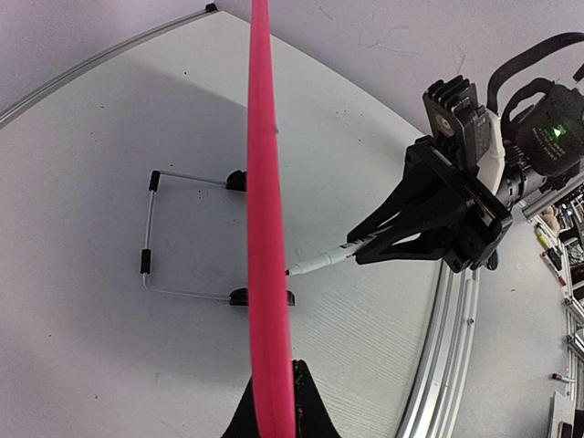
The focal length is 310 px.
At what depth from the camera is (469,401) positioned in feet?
1.19

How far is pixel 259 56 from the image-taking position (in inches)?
3.19

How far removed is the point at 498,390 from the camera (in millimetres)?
390

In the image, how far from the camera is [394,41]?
604 mm

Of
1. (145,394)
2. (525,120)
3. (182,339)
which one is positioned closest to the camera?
(525,120)

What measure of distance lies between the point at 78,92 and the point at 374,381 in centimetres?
61.6

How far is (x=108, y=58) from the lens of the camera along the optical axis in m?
0.47

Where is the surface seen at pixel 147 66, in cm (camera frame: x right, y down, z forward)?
(-25.1, -27.0, 48.8)

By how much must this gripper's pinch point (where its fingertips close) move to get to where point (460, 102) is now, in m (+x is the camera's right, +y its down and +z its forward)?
(0.093, -0.110, 0.045)

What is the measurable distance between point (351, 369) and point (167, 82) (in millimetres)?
525

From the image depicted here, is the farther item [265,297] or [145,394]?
[145,394]

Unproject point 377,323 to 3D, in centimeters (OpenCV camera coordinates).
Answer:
(12.5, 14.8, 38.8)

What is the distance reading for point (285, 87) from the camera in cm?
58.3

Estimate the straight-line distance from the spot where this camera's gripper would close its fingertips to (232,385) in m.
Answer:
0.24

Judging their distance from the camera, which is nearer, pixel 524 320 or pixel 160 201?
pixel 160 201

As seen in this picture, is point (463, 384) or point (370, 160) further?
point (370, 160)

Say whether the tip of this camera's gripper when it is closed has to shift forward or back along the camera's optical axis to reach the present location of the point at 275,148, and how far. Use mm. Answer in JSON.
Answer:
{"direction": "back", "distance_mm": 30}

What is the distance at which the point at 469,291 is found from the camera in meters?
0.47

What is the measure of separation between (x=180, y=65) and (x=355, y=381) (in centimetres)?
59.0

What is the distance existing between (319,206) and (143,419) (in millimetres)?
359

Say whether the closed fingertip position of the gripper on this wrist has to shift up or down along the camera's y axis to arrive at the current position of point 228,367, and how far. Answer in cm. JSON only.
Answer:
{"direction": "down", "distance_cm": 11.2}

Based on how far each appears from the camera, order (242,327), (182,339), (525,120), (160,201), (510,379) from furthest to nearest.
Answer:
(510,379) → (160,201) → (242,327) → (182,339) → (525,120)

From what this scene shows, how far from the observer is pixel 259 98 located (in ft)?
0.23

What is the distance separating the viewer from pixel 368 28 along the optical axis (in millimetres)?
613

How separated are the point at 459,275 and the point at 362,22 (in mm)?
578

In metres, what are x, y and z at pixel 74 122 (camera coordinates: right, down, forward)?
(-0.314, -0.136, 0.378)

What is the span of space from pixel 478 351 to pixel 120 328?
20.72 inches
